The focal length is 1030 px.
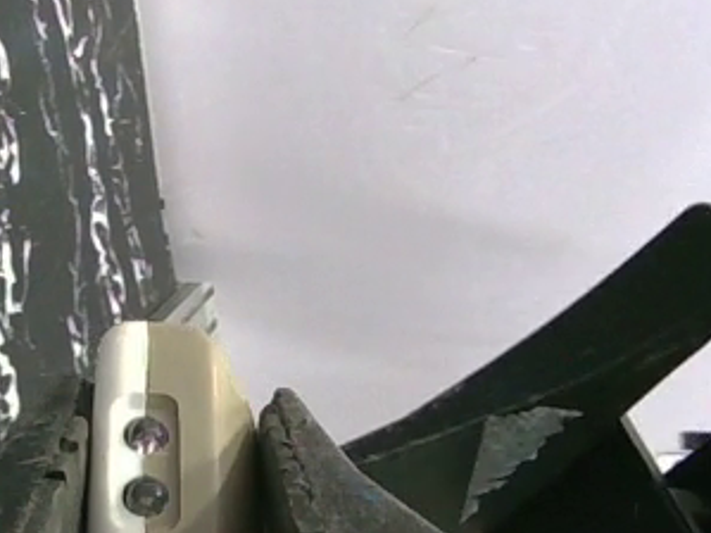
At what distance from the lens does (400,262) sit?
2.710 ft

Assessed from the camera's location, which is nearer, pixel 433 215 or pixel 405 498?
pixel 405 498

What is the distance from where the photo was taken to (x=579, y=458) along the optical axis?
9.71 inches

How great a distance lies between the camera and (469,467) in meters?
0.232

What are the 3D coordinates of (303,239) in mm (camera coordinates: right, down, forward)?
(-45, -22, 834)

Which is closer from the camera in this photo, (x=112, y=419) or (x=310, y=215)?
(x=112, y=419)

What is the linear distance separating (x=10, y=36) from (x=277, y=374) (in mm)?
422

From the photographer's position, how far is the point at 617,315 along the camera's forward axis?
0.764 ft

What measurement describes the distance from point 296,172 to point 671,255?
1.972ft

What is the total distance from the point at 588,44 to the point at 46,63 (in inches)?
15.11

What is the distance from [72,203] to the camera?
0.606 metres

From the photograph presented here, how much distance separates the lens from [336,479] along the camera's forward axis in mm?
103

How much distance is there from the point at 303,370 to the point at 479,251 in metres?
0.179

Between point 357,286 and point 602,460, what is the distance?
595 mm

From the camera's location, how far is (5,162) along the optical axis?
523 millimetres

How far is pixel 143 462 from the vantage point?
11.6 cm

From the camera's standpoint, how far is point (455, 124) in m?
0.785

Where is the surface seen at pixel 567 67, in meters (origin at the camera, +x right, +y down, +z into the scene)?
(0.146, -0.140, 0.759)

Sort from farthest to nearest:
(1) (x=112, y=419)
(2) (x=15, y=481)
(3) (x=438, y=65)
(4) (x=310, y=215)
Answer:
(4) (x=310, y=215) → (3) (x=438, y=65) → (1) (x=112, y=419) → (2) (x=15, y=481)

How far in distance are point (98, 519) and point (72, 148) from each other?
526mm

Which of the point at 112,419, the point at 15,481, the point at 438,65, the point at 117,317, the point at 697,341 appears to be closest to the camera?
the point at 15,481

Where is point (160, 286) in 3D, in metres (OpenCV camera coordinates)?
(-0.148, 0.015, 0.762)
